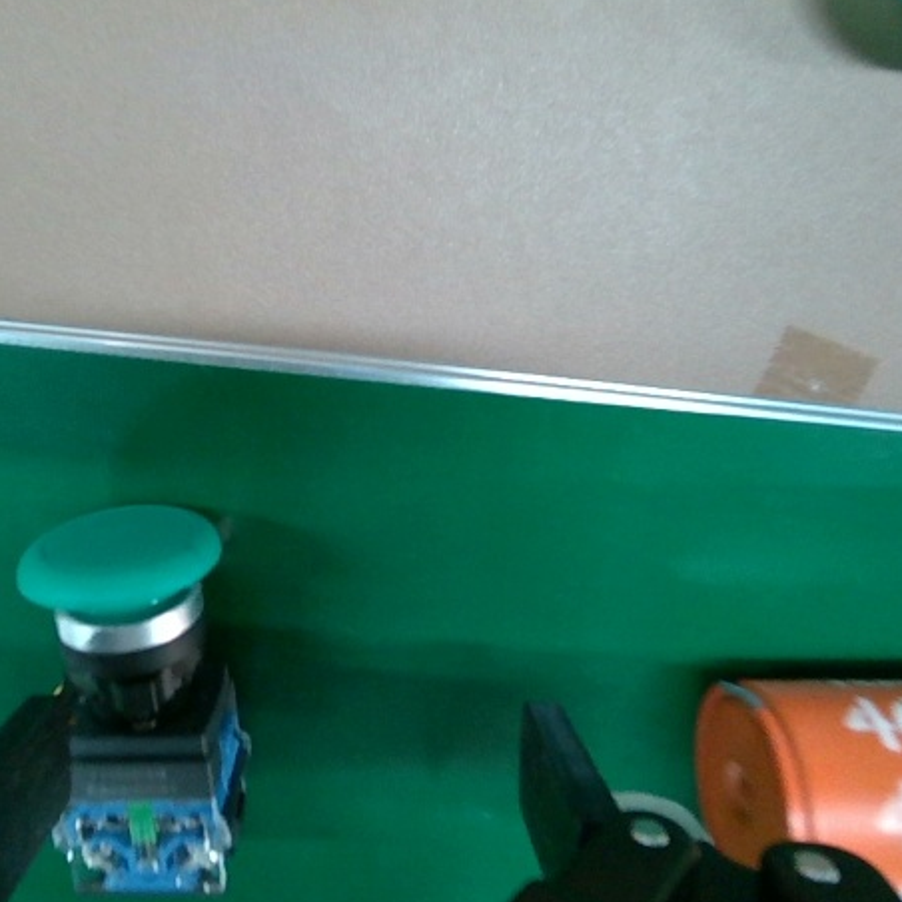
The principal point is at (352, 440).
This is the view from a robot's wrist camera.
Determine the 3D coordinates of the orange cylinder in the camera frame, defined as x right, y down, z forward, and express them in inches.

(3.9, 2.5, 5.8)

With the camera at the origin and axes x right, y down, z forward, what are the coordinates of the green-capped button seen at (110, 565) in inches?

(-1.9, 1.0, 6.1)

